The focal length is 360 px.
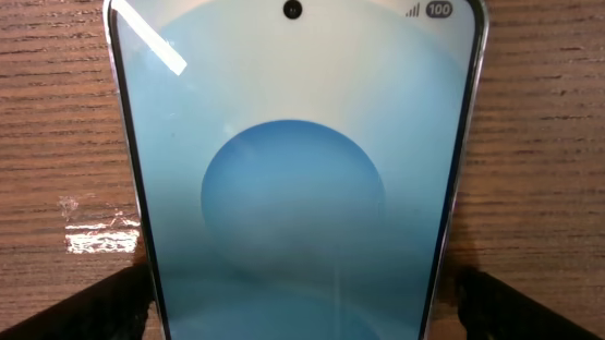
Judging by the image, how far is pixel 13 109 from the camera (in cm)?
8.0

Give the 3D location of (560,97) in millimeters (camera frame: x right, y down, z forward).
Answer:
(58, -16, 77)

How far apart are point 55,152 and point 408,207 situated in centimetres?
8.3

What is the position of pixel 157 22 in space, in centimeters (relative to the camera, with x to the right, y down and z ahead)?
(-2.7, -2.8, 6.6)

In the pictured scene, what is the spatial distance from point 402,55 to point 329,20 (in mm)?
15

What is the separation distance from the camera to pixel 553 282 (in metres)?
0.096

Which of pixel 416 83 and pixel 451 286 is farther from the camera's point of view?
pixel 451 286

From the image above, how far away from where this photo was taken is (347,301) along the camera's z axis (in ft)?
0.295

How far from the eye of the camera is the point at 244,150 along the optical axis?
0.245 ft

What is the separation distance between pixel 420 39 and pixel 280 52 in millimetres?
27

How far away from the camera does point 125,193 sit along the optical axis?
0.088 metres

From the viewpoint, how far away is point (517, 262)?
0.094 meters

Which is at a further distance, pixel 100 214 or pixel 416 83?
pixel 100 214

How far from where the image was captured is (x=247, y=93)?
70mm

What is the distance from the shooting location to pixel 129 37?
0.219ft

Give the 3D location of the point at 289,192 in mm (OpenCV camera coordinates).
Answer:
(-3, 5, 78)

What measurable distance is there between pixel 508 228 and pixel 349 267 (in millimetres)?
43

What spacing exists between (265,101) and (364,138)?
0.072 feet

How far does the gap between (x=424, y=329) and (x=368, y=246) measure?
0.104ft

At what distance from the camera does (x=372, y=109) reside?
71mm

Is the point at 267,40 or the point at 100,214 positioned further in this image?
the point at 100,214
